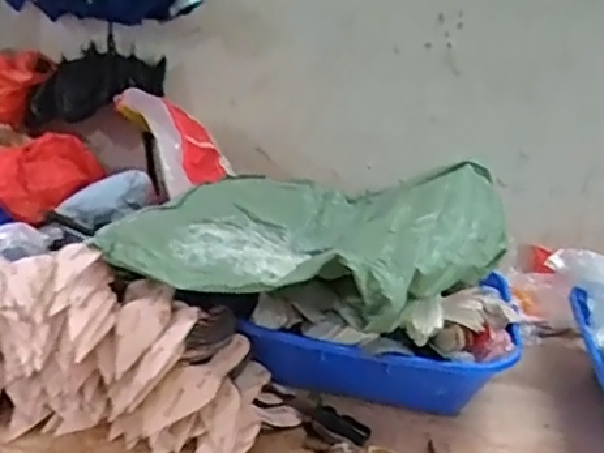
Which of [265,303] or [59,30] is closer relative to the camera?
[265,303]

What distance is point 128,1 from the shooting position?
74.63 inches

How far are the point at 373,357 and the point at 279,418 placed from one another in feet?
0.659

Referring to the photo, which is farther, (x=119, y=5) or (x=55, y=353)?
(x=119, y=5)

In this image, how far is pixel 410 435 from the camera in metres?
1.287

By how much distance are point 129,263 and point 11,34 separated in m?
1.084

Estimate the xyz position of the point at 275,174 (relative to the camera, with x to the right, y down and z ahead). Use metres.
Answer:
(-0.077, -0.154, 2.142)

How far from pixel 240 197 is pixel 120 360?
0.482 m

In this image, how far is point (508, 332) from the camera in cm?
139.2

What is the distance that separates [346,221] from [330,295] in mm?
371

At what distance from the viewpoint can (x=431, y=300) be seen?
130.5cm

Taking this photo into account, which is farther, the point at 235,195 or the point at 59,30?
the point at 59,30

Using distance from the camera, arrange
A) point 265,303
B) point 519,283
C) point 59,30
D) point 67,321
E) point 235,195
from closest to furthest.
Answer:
point 67,321 < point 265,303 < point 235,195 < point 519,283 < point 59,30

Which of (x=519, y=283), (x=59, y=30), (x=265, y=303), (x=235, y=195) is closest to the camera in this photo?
(x=265, y=303)

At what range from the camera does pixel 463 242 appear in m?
1.336

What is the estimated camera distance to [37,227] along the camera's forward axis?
1600 millimetres

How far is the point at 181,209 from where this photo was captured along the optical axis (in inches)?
57.17

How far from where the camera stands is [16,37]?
196.9cm

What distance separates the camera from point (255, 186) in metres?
1.561

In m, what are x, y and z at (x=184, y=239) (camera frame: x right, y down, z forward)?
(-0.220, 0.025, 1.361)

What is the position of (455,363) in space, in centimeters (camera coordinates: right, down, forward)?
(26.8, 23.8, 125.3)

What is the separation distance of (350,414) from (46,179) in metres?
0.941

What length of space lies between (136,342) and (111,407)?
130 millimetres
